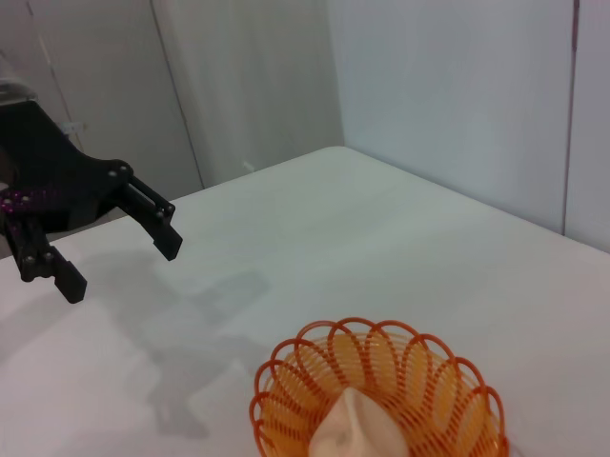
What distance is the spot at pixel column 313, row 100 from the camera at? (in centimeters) About 113 cm
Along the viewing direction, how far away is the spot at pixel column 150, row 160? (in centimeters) About 187 cm
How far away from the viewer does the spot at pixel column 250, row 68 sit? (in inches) About 52 in
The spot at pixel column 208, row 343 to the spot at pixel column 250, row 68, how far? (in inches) About 37 in
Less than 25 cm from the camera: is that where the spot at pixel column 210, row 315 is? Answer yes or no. No
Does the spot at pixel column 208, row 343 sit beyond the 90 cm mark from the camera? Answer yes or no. No
